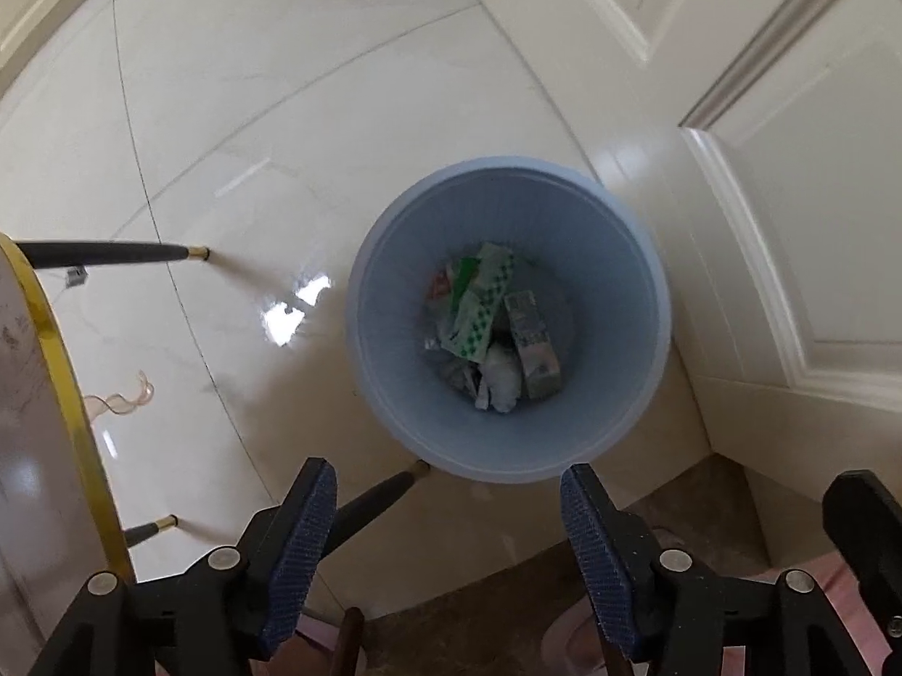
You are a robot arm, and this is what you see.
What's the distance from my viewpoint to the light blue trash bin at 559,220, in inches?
Around 16.4 in.
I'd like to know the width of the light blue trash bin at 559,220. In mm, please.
Around 241 mm.
